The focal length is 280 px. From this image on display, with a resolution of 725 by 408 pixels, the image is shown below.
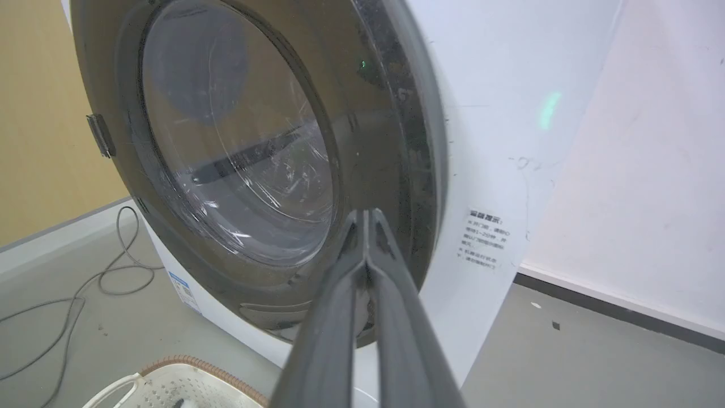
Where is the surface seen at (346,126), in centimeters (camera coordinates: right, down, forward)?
(-1.0, -5.0, 18.1)

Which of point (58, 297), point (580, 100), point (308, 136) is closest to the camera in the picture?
point (580, 100)

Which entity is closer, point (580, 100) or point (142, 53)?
point (580, 100)

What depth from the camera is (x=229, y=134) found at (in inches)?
14.58

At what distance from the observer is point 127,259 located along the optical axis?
2.698 ft

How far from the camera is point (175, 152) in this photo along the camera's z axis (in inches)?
15.44

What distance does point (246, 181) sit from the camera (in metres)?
0.398

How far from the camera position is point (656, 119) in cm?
50.0

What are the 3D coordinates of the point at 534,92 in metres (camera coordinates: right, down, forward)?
(0.099, -0.063, 0.156)

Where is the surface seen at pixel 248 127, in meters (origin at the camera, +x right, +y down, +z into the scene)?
(-0.143, -0.095, 0.350)

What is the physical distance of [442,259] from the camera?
0.785 ft

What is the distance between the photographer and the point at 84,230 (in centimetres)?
90.2

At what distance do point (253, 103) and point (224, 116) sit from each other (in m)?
0.062

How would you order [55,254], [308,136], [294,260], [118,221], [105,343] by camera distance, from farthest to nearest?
1. [118,221]
2. [55,254]
3. [105,343]
4. [294,260]
5. [308,136]

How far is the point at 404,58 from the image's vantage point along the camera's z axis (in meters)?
0.145

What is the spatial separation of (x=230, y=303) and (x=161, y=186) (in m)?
0.199

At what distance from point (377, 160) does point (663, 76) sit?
644 millimetres

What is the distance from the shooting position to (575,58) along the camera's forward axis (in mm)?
141

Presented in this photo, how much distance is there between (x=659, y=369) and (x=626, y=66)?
0.672 meters

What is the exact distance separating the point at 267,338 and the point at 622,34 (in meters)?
0.848

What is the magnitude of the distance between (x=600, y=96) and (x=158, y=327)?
108.3 cm

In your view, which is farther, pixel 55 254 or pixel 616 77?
pixel 55 254

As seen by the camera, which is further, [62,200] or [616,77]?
[62,200]
